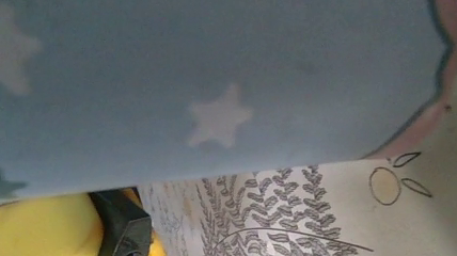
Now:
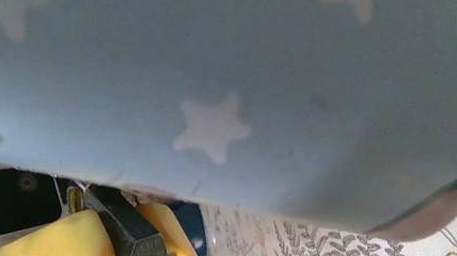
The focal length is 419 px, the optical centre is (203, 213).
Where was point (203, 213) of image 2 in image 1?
[141, 195]
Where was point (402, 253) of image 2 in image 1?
[321, 186]
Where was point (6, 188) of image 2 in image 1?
out of view
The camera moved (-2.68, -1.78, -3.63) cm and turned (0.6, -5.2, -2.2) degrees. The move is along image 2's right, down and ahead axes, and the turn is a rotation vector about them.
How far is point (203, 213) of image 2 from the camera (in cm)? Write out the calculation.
In image 1: (141, 195)
Lens distortion: small
With the camera's turn undone = (141, 195) rotated by (-0.6, 5.2, 2.2) degrees = (180, 198)
Shift in x = 180 - 203 = -23 px
Pixels from centre = 180 - 203 = -23 px
Depth = (focal length * move right - pixels from centre * move ahead) / shift = (419 * (-2.68) - (-23) * (-3.63)) / (-23) = (-1122.92 - 83.49) / (-23) = -1206.41 / (-23) = 52.5 cm
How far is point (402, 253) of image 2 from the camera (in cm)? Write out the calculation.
In image 1: (321, 186)
Lens distortion: small
With the camera's turn undone = (321, 186) rotated by (-0.6, 5.2, 2.2) degrees = (364, 195)
Shift in y = 195 - 253 = -58 px
Pixels from centre = 195 - 213 = -18 px
Depth = (focal length * move down - pixels from centre * move ahead) / shift = (419 * (-1.78) - (-18) * (-3.63)) / (-58) = (-745.82 - 65.34) / (-58) = -811.16 / (-58) = 14.0 cm
